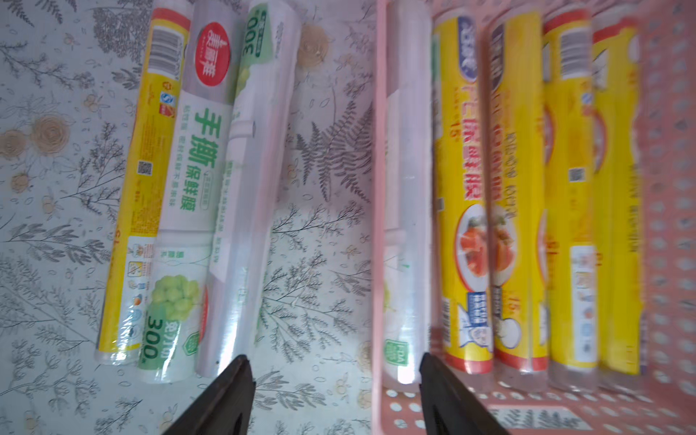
Query: Need to align with the loose yellow roll seen at column 140, row 187: what's my horizontal and vertical correction?
Result: About 17.5cm to the left and 1.9cm up.
Query: distance from fingertips to the paler white roll seen at column 252, row 181?
Result: The paler white roll seen at column 252, row 181 is 16.0cm away.
Query: You're trying to reach the green-print roll seen at column 191, row 170. Move left or right?
Result: Pretty sure it's left.
Query: Would the gripper still be short of the green-print roll seen at column 191, row 170 after advancing 30cm in the direction it points? Return a boolean.
Result: False
